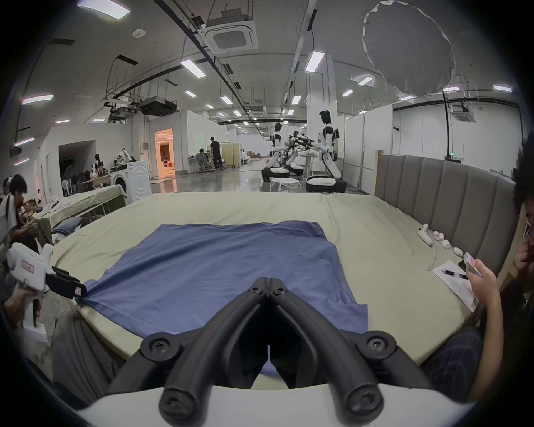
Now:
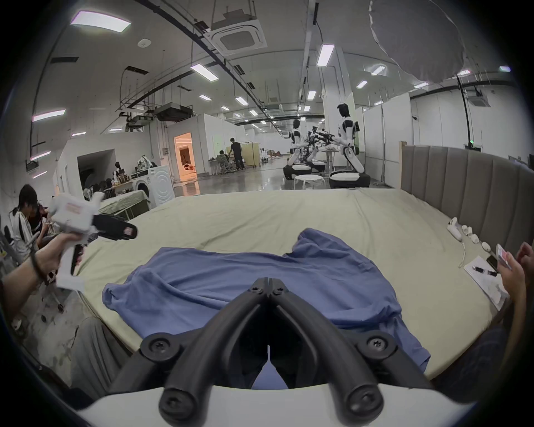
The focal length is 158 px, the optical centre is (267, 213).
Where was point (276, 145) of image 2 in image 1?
[256, 146]
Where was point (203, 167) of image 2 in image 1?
[182, 164]
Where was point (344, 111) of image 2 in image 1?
[326, 118]
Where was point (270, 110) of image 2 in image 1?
[253, 112]
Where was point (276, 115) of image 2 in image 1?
[259, 117]
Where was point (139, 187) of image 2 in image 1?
[117, 181]
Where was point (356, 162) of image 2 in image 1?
[333, 168]
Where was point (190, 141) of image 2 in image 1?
[171, 137]
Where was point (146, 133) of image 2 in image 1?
[128, 125]
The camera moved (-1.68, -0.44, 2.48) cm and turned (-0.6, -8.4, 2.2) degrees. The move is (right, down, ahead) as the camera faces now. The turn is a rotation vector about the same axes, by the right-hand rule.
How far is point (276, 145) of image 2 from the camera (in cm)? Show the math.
In image 1: (256, 146)
Lens distortion: small
Without the rotation = (256, 146) rotated by (0.6, 8.4, -2.2) degrees = (277, 144)
Disparity in x = 277 - 276 = 1 px, too small to triangulate
Depth ≈ 763.9 cm
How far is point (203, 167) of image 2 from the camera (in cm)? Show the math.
In image 1: (182, 164)
Lens distortion: too large to triangulate
Depth ≈ 711.1 cm
